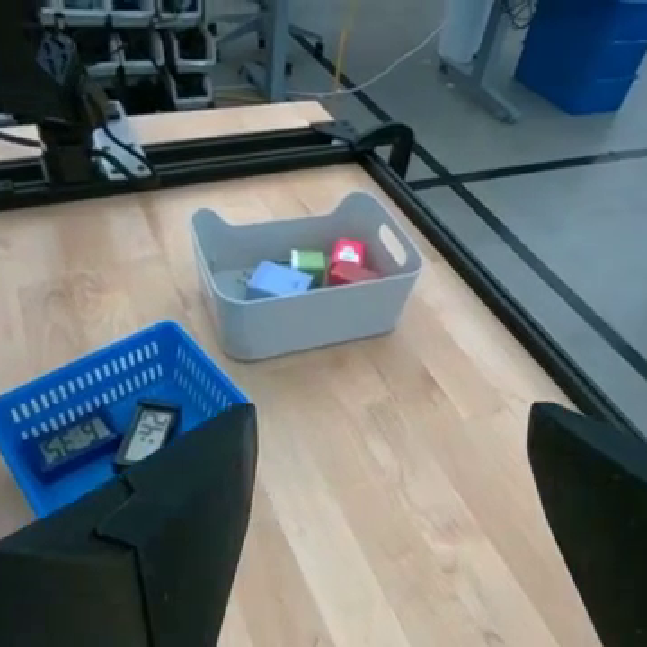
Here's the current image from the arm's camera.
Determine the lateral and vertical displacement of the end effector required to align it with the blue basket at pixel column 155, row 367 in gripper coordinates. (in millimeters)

left: 161, then down: 147

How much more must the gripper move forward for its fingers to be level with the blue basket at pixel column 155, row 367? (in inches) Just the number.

13.5

